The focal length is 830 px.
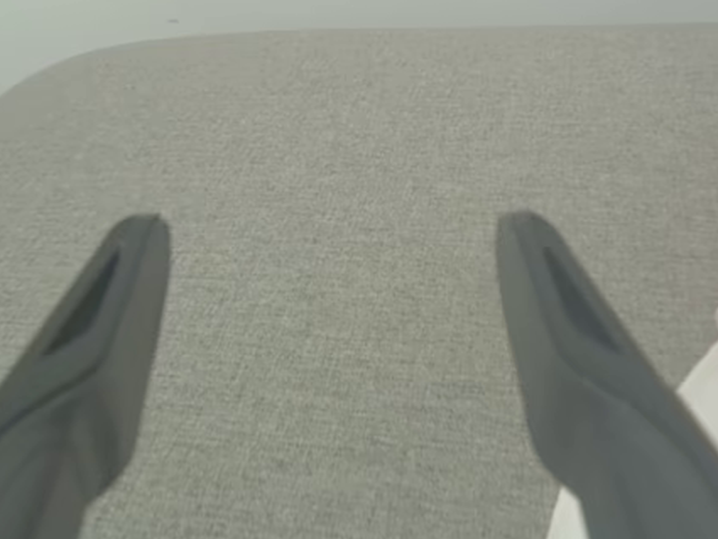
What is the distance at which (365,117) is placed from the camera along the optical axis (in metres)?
0.394

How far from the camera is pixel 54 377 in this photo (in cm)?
8.0

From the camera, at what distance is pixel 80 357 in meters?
0.083

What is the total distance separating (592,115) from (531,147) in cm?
4.1

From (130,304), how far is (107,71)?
0.454m

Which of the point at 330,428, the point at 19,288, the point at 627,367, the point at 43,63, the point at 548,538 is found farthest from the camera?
the point at 43,63

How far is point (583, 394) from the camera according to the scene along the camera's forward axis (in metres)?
0.080

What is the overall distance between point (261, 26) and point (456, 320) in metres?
0.534

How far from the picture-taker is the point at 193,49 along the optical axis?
0.516m

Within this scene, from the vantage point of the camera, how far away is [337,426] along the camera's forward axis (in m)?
0.251

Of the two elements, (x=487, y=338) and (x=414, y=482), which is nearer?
(x=414, y=482)

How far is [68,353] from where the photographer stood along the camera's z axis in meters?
0.083

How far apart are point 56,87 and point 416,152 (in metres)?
0.263

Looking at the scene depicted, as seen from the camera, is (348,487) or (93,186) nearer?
(348,487)

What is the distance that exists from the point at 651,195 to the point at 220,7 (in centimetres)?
53.0

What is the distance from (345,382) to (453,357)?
0.114 ft

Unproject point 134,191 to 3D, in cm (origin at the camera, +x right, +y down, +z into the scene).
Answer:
(-10.1, -3.5, 37.0)

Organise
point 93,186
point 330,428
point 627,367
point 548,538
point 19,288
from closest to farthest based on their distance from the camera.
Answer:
1. point 627,367
2. point 548,538
3. point 330,428
4. point 19,288
5. point 93,186

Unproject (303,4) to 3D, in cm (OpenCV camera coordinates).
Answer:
(-5.0, -23.5, 71.2)

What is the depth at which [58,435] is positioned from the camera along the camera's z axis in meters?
0.078

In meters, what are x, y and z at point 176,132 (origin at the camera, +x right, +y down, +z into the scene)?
(-0.092, -0.069, 0.412)

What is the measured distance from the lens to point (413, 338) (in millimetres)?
272

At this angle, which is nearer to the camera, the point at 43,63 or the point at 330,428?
the point at 330,428
